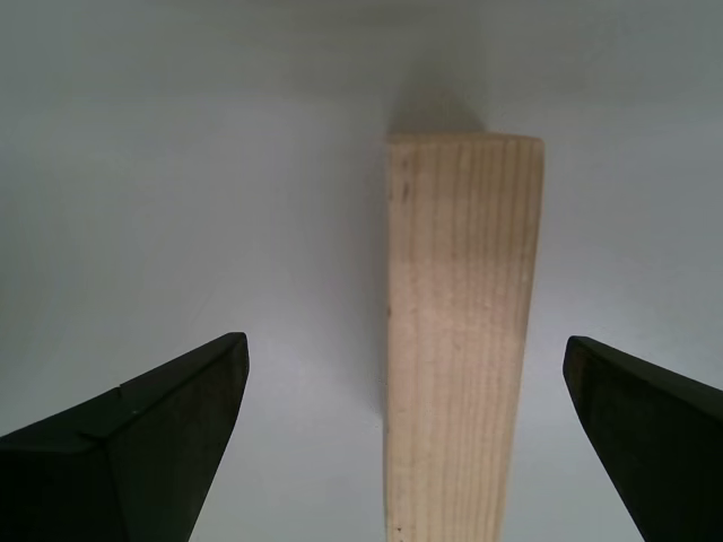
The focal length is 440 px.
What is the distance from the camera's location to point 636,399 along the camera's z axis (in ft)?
0.276

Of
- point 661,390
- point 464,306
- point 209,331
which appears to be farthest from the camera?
point 209,331

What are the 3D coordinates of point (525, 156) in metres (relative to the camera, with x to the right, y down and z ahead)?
(0.034, -0.025, 0.094)

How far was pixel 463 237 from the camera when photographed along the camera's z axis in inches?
3.92

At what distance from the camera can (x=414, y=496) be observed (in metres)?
0.122

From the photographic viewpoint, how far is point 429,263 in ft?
0.333

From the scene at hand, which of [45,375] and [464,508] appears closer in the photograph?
[464,508]

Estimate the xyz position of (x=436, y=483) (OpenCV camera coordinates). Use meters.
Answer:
(0.018, 0.058, 0.120)

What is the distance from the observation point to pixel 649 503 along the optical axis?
83 millimetres

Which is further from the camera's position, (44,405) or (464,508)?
(44,405)

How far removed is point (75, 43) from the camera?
155 mm

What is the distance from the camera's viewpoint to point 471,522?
12.3 centimetres

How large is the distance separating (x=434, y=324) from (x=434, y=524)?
6.2 centimetres

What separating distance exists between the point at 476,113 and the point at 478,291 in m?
0.080

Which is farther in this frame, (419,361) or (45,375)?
(45,375)

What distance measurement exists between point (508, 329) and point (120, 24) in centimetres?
16.3

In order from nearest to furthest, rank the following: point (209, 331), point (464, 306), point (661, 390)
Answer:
1. point (661, 390)
2. point (464, 306)
3. point (209, 331)

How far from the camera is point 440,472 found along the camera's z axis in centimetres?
11.9

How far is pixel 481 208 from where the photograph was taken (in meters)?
0.098

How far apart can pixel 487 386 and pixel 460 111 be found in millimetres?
95

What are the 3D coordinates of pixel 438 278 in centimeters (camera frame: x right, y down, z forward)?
(1.6, 0.1, 10.2)

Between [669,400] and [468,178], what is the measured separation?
5.6 cm

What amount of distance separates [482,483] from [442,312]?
2.06 inches
